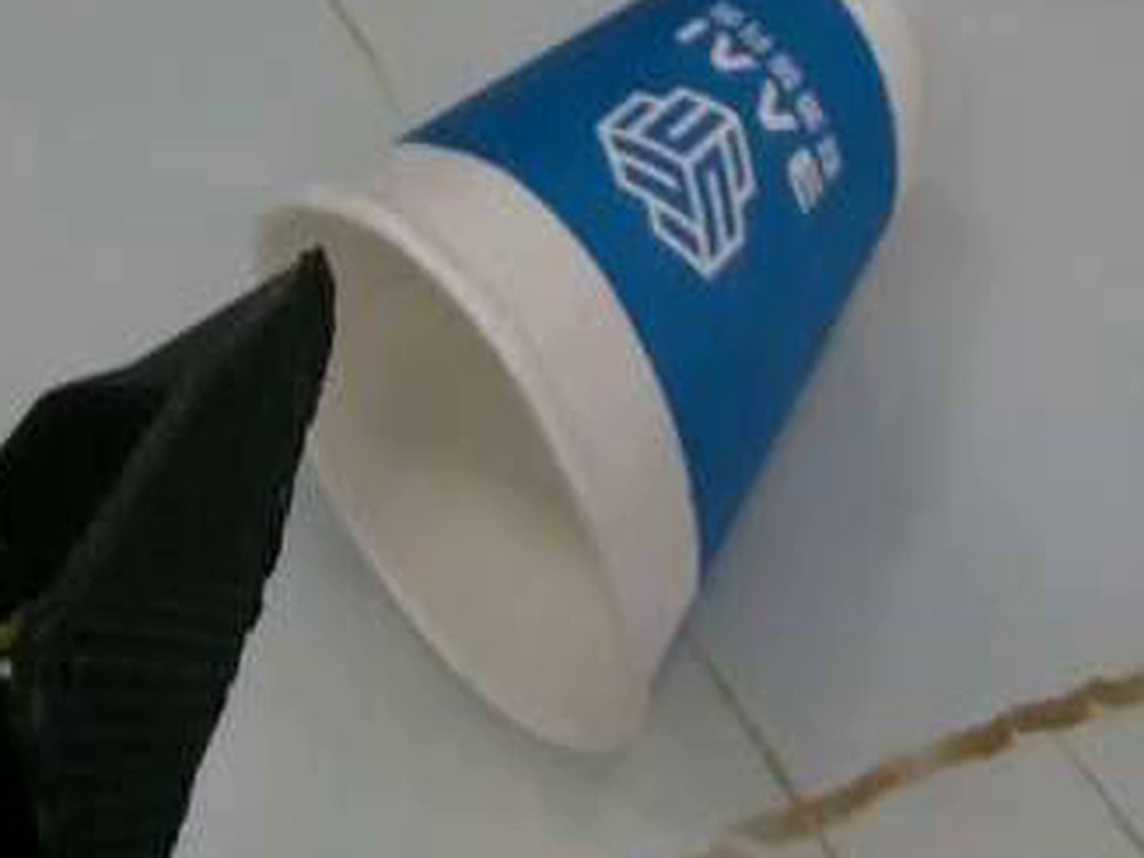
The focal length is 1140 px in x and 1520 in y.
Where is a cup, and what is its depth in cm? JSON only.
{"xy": [596, 271], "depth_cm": 16.3}
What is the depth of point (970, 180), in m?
0.27
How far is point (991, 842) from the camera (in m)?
0.19
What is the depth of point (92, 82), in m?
0.30
